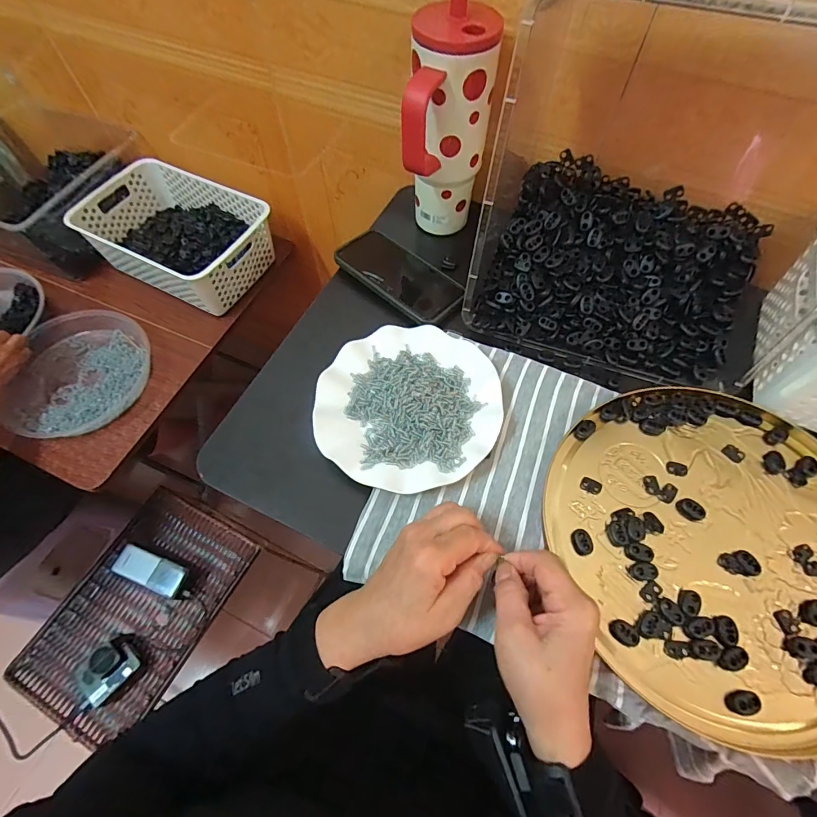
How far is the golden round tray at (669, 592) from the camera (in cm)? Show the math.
Edges: (692, 387), (695, 733)
Real size ≈ 30.7 cm
Apparent size = √((695 - 692)² + (733 - 387)²) = 346 px
Focal length ≈ 420 px
Distance from the camera = focal length · real size / apparent size = 420 · 30.7 / 346 = 37.3 cm
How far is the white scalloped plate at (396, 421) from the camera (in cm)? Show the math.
Edges: (311, 414), (503, 414)
Real size ≈ 19.6 cm
Apparent size = 503 - 311 = 192 px
Distance from the camera = focal length · real size / apparent size = 420 · 19.6 / 192 = 42.9 cm
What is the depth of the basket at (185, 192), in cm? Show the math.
Edges: (91, 192), (263, 274)
Real size ≈ 35.0 cm
Apparent size = √((263 - 91)² + (274 - 192)²) = 191 px
Distance from the camera = focal length · real size / apparent size = 420 · 35.0 / 191 = 77.0 cm
